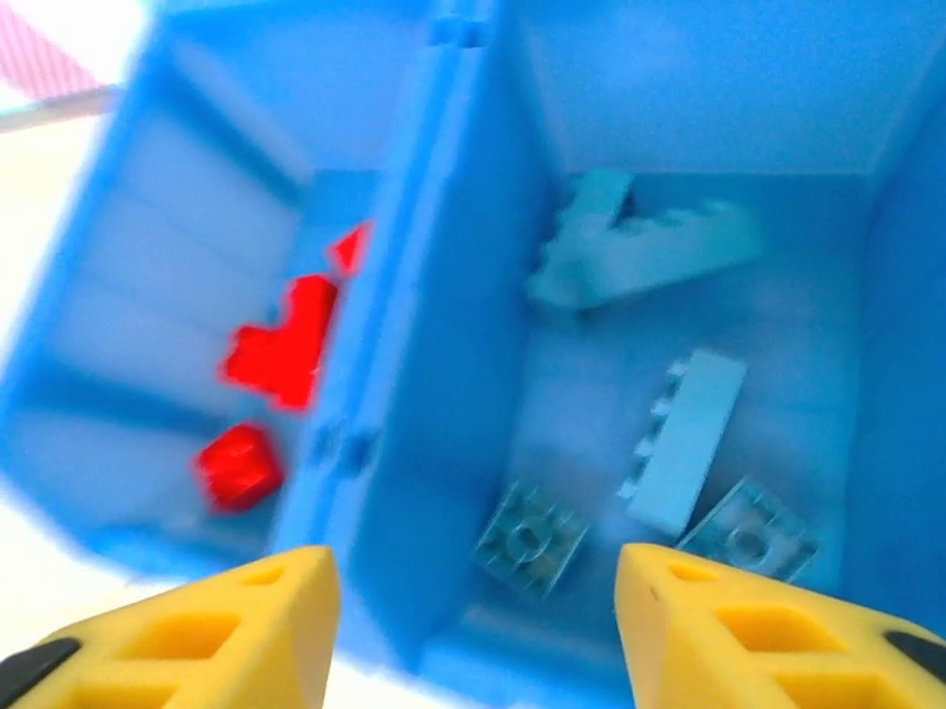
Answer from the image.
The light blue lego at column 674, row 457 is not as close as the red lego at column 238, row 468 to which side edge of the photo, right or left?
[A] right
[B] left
[B]
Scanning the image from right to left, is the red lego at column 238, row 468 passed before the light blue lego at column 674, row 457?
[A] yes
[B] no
[B]
